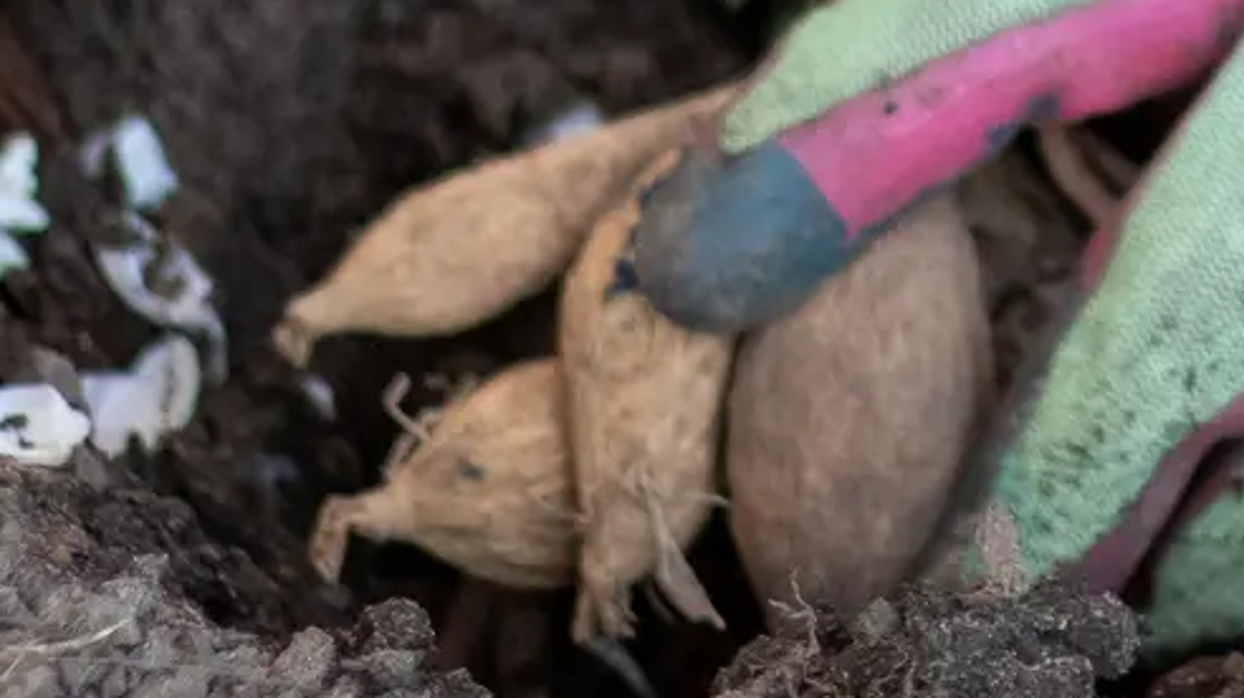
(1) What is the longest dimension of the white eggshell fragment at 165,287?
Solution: About 2.1 cm.
